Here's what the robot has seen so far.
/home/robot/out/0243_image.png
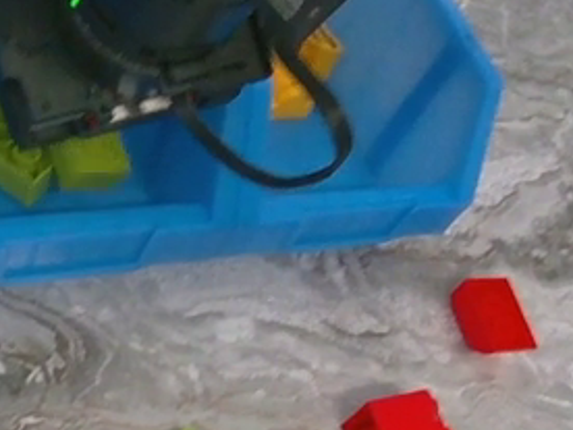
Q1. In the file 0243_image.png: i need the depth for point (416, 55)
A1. about 49 cm

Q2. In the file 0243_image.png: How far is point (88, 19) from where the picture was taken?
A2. about 26 cm

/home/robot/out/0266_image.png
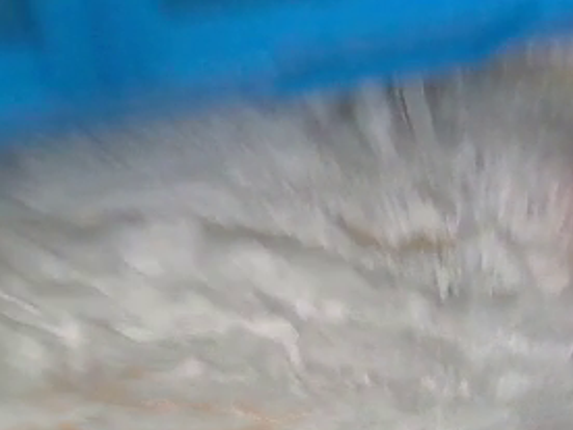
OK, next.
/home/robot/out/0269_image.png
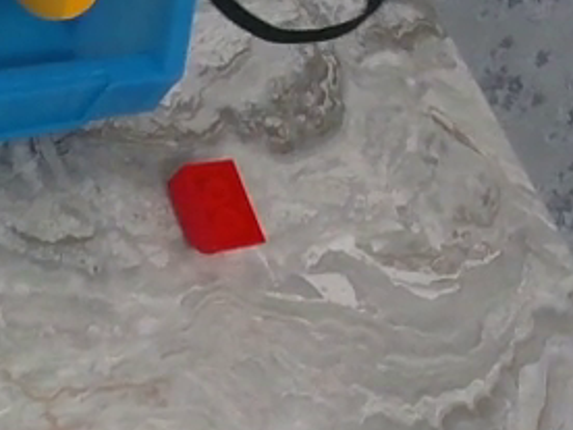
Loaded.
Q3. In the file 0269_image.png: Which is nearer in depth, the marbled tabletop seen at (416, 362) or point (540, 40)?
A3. the marbled tabletop seen at (416, 362)

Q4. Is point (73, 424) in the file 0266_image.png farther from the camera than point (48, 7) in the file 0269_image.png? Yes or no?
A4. no

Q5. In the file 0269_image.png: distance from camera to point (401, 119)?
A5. about 56 cm

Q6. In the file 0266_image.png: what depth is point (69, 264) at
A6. about 23 cm

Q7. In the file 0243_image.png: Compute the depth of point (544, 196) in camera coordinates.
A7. about 60 cm

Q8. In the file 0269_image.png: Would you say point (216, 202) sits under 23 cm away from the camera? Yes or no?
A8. no

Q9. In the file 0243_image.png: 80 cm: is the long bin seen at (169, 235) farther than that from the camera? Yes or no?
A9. no

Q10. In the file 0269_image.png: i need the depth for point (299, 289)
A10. about 44 cm

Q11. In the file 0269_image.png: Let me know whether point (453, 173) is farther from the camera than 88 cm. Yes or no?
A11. no

